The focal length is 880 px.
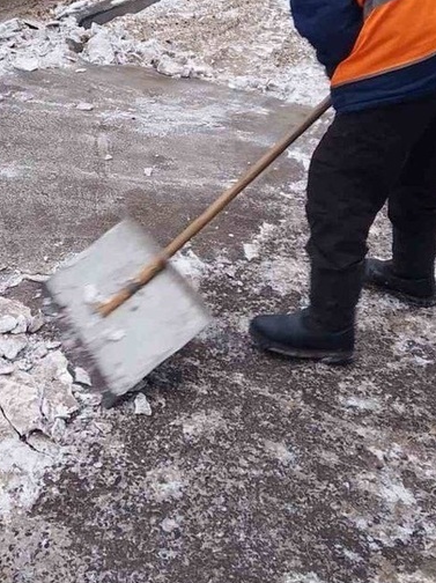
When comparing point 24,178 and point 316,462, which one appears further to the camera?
point 24,178

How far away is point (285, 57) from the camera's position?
5382mm

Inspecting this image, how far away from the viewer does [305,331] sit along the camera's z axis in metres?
2.72

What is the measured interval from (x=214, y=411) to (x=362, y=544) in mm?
569

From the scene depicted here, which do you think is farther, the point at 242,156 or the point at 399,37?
the point at 242,156

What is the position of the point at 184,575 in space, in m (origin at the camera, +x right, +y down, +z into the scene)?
(-0.08, 0.63, 2.07)

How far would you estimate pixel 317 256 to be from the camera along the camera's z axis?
264 cm

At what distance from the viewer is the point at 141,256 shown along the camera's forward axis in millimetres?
2816

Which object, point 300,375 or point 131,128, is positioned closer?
point 300,375

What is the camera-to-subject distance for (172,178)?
391 centimetres

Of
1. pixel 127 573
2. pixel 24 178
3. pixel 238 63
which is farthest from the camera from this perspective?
pixel 238 63

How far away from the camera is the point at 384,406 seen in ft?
8.60

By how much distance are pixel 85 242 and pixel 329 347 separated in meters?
1.09

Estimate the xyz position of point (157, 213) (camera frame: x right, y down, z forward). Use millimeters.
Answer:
(-247, -321, 3617)

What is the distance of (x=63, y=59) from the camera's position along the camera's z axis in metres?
5.17

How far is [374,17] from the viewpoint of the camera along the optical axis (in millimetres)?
2207

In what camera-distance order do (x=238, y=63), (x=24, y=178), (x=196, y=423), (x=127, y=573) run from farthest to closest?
(x=238, y=63) > (x=24, y=178) > (x=196, y=423) > (x=127, y=573)

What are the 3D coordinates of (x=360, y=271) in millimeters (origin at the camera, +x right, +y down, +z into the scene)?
(416, -64, 2660)

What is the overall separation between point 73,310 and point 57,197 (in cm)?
101

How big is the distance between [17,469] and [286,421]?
0.75 meters

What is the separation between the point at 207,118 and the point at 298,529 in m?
2.77

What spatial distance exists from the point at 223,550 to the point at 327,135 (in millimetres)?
1134

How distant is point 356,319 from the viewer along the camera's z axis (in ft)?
9.69
